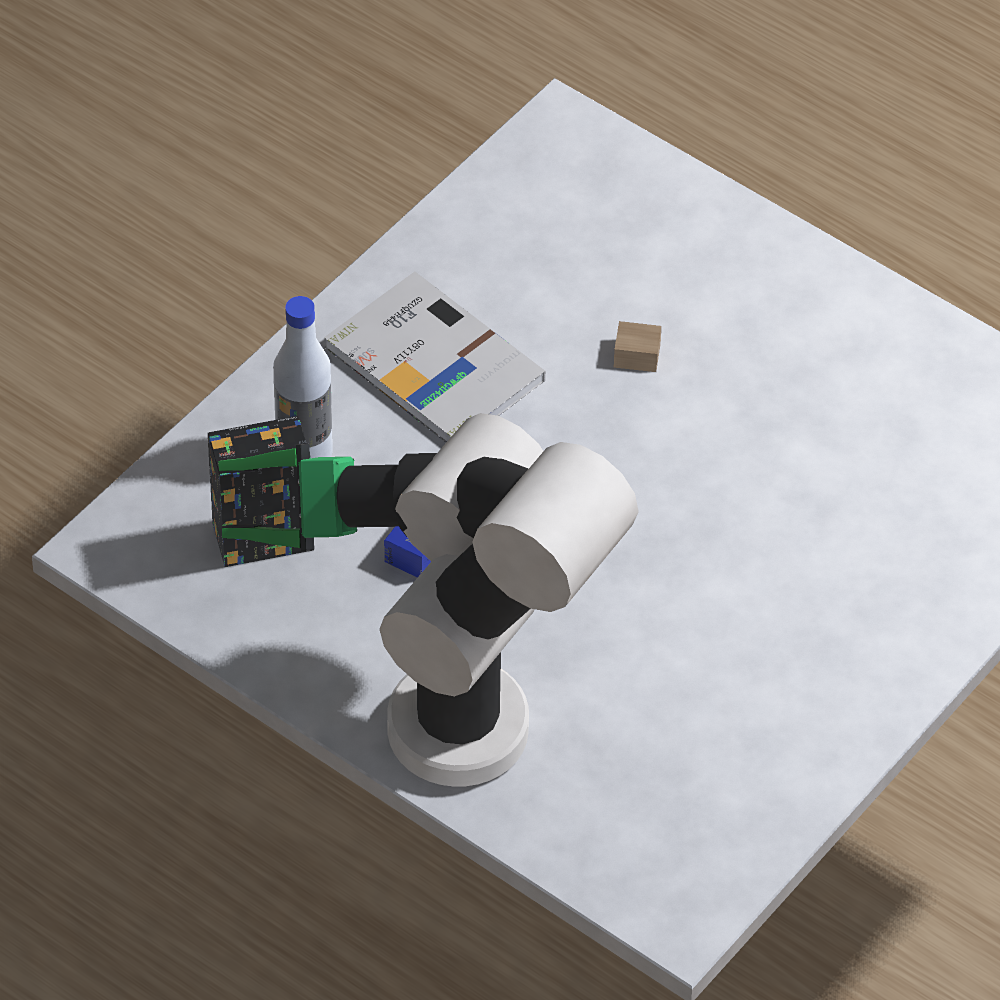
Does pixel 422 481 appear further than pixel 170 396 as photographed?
No

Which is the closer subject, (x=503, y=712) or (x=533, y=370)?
(x=503, y=712)

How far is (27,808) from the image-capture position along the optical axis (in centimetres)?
550.4

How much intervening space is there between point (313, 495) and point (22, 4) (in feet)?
6.583

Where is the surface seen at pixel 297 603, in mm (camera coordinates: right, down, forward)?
(-211, 108, 4748)

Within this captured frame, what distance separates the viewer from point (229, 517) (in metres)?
4.714

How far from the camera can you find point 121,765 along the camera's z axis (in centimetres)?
554.6

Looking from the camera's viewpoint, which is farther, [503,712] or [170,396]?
[170,396]

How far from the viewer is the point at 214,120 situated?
6.229m

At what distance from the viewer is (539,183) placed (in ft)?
16.825

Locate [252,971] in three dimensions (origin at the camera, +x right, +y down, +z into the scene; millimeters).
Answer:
(-291, 554, 5361)

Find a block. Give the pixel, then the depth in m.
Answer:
(637, 346), 4.937 m

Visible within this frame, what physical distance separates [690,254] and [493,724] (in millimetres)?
715

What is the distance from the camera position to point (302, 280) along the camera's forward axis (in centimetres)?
604.7

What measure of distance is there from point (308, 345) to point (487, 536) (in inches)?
21.17

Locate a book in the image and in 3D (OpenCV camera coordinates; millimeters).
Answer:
(433,357), at (-72, -154, 4941)

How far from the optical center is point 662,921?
450.4 cm

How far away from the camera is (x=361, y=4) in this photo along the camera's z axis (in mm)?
6374

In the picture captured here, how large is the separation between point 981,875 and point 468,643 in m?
1.235
